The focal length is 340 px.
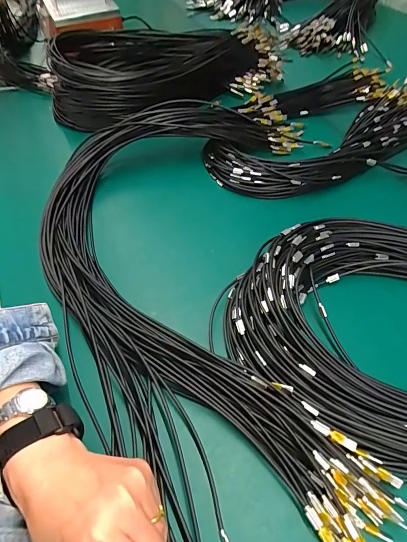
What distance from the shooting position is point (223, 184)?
1.855 feet

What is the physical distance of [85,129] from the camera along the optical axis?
699 millimetres

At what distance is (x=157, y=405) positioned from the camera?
0.354 metres

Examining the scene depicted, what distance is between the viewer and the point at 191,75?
67.9 centimetres

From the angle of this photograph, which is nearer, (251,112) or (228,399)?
(228,399)

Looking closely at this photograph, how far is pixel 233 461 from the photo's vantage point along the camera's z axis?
32.0 centimetres

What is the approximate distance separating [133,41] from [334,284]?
2.250ft

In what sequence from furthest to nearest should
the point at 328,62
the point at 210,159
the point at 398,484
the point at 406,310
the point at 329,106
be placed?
the point at 328,62
the point at 329,106
the point at 210,159
the point at 406,310
the point at 398,484

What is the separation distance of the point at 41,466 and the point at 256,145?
0.560 m

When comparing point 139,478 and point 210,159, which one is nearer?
point 139,478

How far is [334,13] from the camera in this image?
88.4 cm

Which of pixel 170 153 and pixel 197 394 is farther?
pixel 170 153

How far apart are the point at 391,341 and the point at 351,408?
15.4cm

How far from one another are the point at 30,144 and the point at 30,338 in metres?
0.655

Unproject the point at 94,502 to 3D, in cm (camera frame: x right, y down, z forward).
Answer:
(-6.4, 13.7, 20.2)

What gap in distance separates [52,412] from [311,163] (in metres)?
0.490

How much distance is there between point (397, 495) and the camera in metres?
0.290

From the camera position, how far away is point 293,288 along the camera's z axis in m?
0.390

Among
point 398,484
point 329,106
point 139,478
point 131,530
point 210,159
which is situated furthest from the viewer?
point 329,106

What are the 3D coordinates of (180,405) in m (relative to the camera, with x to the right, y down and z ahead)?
(-0.024, 0.139, 0.352)

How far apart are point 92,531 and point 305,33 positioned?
109.7 cm

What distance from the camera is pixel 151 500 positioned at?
0.223 metres

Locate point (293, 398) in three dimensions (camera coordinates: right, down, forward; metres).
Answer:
(0.086, 0.121, 0.324)
